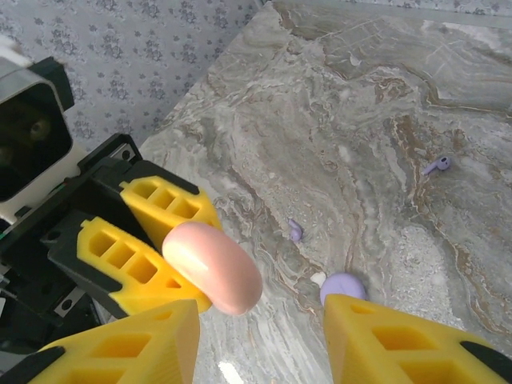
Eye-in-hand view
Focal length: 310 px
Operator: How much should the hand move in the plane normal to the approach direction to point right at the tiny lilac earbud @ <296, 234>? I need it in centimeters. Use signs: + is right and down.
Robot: [5.1, 15.2]
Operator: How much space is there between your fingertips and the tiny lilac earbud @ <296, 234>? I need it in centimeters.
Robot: 32.0
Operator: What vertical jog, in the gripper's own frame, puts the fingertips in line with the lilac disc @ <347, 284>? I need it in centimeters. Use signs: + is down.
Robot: 16.6
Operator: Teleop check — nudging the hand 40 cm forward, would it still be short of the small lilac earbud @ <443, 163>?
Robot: no
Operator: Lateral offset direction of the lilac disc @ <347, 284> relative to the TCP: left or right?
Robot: right
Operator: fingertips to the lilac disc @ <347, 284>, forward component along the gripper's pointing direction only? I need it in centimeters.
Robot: 19.7
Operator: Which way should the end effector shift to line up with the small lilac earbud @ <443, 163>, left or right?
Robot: right
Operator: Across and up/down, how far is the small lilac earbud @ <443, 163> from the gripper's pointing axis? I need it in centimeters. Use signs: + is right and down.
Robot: [21.5, 5.0]
